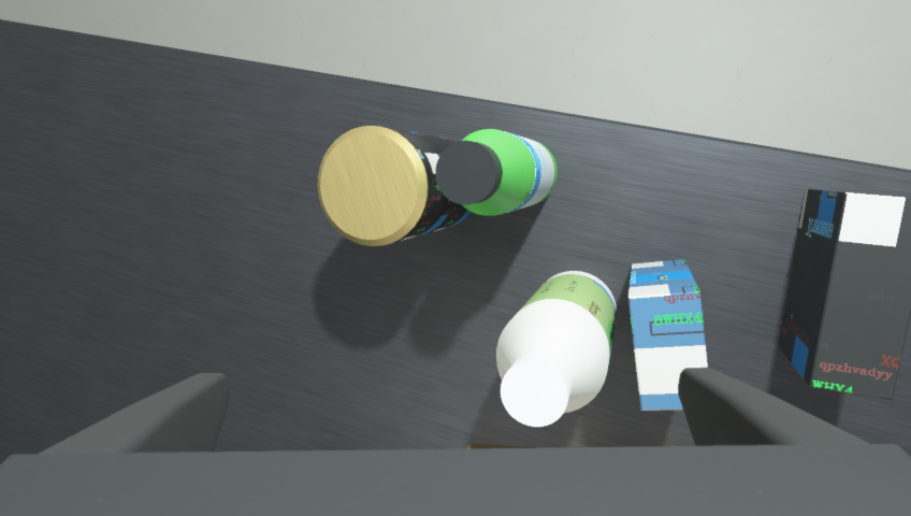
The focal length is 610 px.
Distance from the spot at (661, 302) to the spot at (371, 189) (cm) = 16
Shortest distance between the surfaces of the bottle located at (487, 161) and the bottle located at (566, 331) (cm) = 5
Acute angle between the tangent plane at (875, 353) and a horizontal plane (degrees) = 0
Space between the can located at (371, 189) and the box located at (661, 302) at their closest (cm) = 12
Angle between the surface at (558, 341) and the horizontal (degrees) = 64
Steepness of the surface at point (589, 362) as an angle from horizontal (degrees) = 64
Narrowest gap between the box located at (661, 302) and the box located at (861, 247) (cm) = 5
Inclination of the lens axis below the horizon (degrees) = 71
